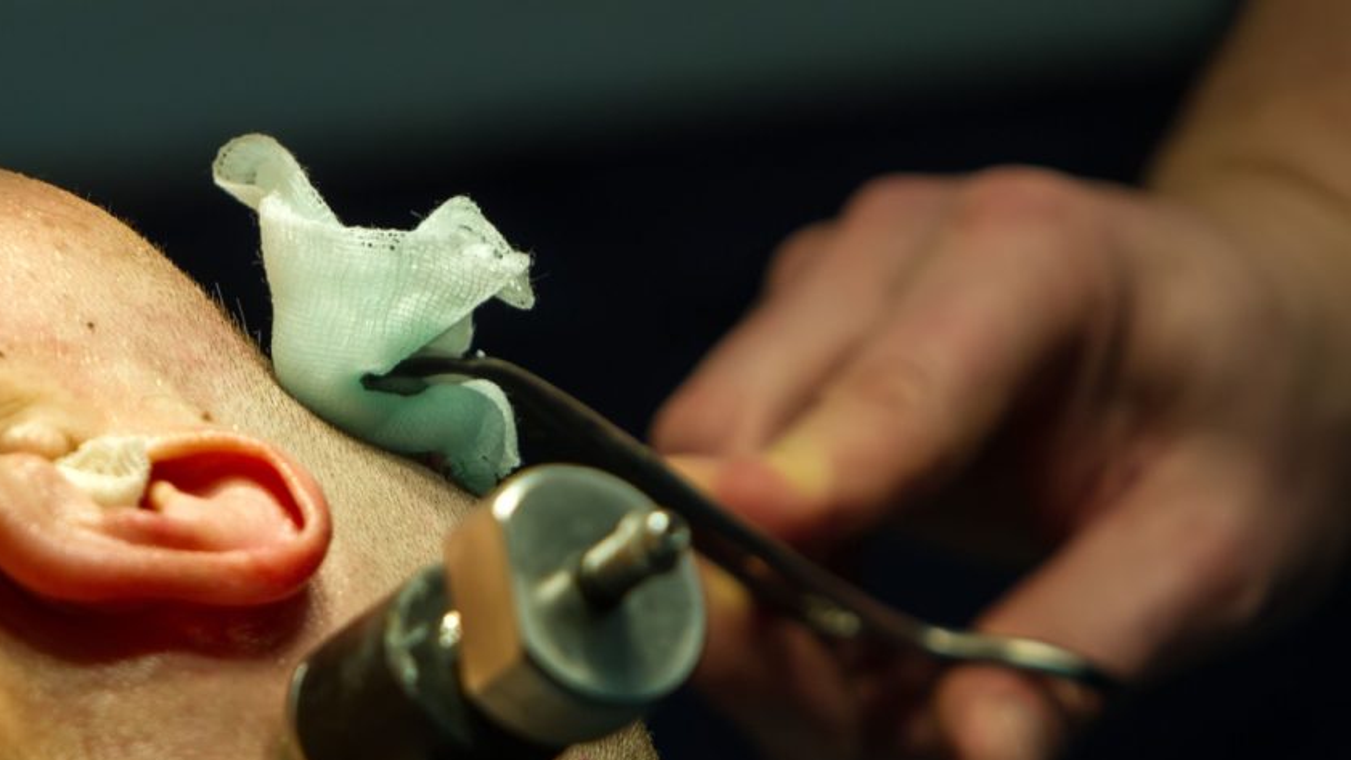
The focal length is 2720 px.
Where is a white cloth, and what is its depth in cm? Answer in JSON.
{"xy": [379, 310], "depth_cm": 49.1}
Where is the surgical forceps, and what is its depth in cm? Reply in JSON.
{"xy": [733, 534], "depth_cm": 46.6}
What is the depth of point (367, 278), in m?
0.489
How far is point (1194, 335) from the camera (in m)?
0.572
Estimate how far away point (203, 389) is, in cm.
47.6
